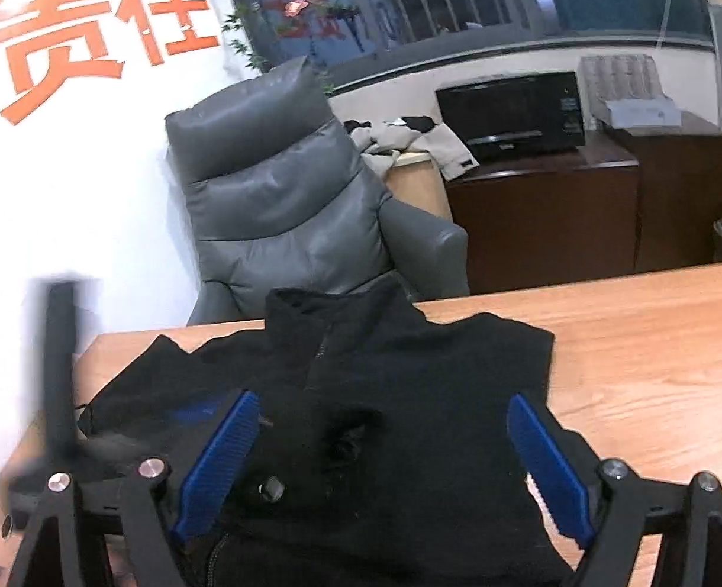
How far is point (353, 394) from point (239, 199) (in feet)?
2.843

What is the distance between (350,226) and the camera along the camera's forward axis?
3.512ft

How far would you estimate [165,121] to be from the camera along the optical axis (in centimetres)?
94.9

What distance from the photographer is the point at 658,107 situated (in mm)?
925

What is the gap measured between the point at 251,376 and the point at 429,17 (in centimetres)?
171.3

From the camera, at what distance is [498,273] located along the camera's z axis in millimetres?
1299

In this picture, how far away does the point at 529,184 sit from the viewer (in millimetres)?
1093

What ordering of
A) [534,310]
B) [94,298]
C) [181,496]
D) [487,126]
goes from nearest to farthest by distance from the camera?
[181,496], [534,310], [94,298], [487,126]

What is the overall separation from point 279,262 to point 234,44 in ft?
4.062

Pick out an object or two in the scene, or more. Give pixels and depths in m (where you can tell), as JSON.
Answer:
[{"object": "black microwave", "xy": [515, 115], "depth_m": 1.108}, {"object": "wooden table", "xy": [693, 375]}, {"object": "black fleece jacket", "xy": [432, 375], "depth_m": 0.318}, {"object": "dark wooden cabinet", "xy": [545, 221], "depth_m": 1.144}, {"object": "grey leather armchair", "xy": [279, 197], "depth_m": 1.043}]

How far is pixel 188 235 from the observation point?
1.194 metres

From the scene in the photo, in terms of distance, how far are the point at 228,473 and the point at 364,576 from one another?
169 millimetres

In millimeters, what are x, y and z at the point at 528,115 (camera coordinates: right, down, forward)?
(590, -636, 1093)

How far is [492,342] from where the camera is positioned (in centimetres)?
32.2

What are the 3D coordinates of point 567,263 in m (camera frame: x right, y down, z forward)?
(0.765, -0.110, 1.201)

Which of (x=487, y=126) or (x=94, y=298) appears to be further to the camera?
(x=487, y=126)

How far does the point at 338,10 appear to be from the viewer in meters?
1.414

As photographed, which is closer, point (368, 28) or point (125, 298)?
point (125, 298)
